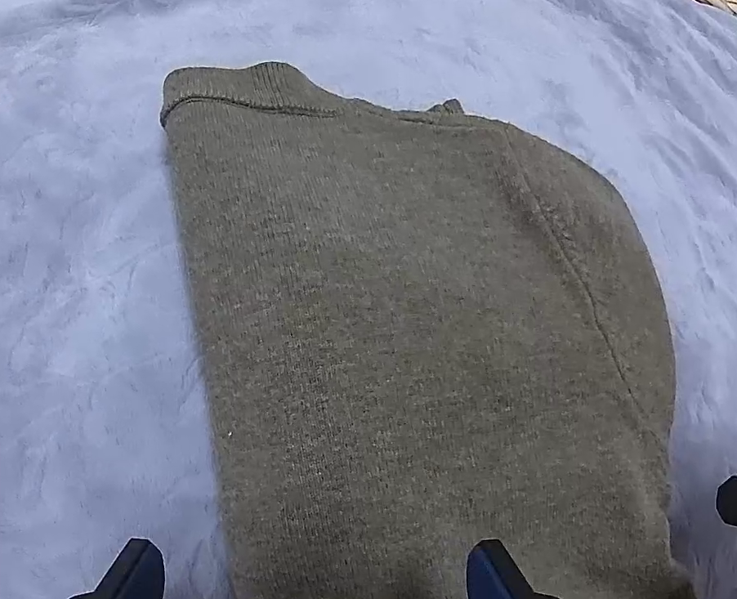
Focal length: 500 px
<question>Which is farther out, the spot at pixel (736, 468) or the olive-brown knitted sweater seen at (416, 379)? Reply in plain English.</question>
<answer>Between the spot at pixel (736, 468) and the olive-brown knitted sweater seen at (416, 379), the more distant from the lens is the spot at pixel (736, 468).</answer>
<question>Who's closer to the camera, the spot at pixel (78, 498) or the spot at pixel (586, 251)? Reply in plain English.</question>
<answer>Of the spot at pixel (78, 498) and the spot at pixel (586, 251), the one in front from the camera's view is the spot at pixel (78, 498).</answer>
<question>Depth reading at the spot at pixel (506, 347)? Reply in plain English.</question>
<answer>The camera sees the spot at pixel (506, 347) at a depth of 7.6 inches.</answer>
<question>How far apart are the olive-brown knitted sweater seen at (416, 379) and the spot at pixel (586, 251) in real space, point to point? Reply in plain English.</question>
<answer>distance from the olive-brown knitted sweater seen at (416, 379) to the spot at pixel (586, 251) is roughly 4.3 inches</answer>
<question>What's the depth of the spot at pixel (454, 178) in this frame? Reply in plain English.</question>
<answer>Looking through the camera, the spot at pixel (454, 178) is about 9.4 inches away.</answer>
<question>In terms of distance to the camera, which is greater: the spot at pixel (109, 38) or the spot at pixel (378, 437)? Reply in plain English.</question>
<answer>Looking at the spot at pixel (109, 38) and the spot at pixel (378, 437), the one further back is the spot at pixel (109, 38).</answer>
